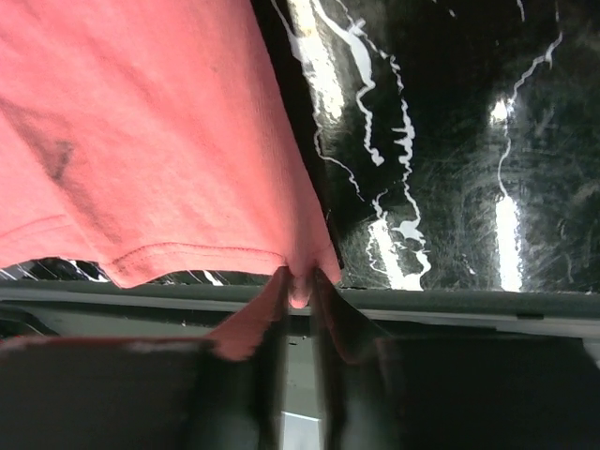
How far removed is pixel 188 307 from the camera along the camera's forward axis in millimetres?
253

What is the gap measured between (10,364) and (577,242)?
0.136 m

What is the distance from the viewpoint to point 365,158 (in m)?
0.116

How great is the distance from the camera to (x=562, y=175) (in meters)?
0.099

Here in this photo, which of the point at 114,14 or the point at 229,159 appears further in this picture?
the point at 229,159

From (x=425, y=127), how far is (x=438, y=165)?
0.044 ft

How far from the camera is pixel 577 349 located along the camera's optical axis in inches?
1.34

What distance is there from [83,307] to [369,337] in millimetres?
307

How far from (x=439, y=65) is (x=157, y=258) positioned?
14.9 cm

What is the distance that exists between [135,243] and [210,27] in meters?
0.113

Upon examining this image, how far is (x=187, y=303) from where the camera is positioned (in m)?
0.248

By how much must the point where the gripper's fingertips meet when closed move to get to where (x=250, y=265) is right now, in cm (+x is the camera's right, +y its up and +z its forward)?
(-2.2, 0.3, 1.7)

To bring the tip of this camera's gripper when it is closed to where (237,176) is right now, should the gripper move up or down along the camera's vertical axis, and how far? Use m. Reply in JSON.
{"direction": "up", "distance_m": 0.038}

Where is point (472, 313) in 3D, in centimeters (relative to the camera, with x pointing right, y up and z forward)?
(7.9, -3.9, 17.0)

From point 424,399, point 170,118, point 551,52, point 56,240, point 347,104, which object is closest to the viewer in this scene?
point 424,399

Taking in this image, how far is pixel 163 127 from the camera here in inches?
5.17

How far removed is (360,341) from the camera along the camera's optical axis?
7.8 centimetres

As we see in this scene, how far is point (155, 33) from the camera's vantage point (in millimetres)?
106

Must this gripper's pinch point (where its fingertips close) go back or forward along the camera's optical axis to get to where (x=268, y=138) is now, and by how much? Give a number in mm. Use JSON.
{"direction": "back", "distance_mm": 32}

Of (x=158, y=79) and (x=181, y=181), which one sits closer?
(x=158, y=79)

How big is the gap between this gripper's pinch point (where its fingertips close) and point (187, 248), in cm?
5.8

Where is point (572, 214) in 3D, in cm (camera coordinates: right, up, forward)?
(7.8, 0.4, 10.6)

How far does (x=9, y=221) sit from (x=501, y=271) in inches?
9.98

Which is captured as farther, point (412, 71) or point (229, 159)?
point (229, 159)

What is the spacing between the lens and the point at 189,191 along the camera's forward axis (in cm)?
14.8

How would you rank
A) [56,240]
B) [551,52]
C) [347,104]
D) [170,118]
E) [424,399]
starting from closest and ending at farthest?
[424,399] → [551,52] → [347,104] → [170,118] → [56,240]

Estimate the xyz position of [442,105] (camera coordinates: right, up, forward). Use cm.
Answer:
(3.7, 3.3, 9.7)
